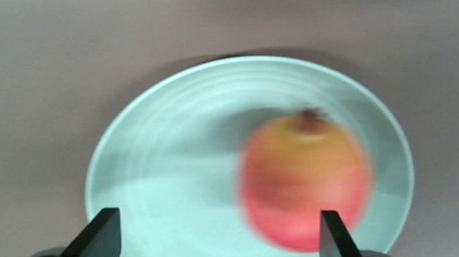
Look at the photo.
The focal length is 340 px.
[request] Would the gripper still be short of the pale green plate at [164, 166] after advancing 0.05 m in the direction it points?
[reply] yes
[request] How far must I push the gripper forward so the fingertips line up with the red fruit? Report lengths in metres.
[reply] 0.027 m
[request] quick check: the pale green plate left or right of the tool tip
[reply] left
[request] Is the red fruit leftward or rightward of the gripper?
[reply] right
